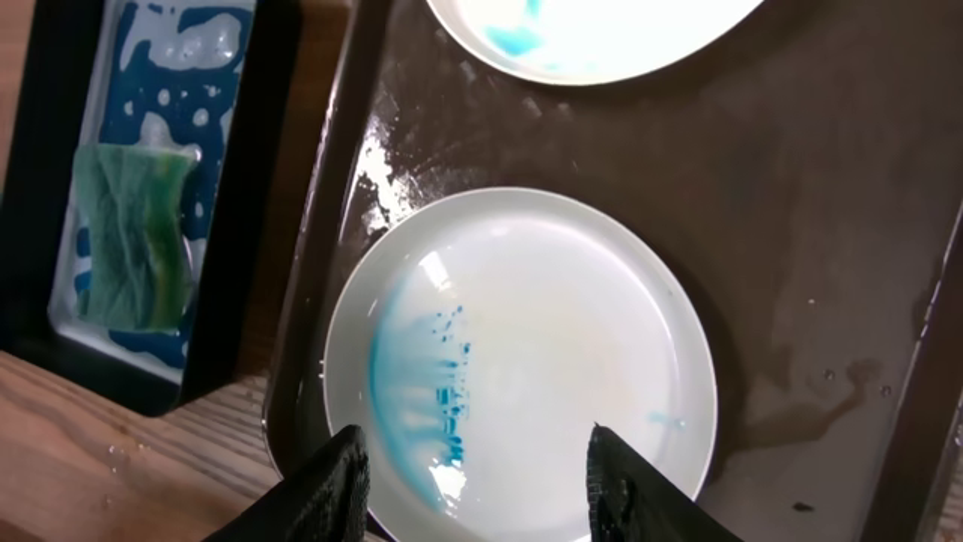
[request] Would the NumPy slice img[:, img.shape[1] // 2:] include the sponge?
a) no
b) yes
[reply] a)
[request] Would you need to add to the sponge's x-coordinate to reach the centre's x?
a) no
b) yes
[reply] b)
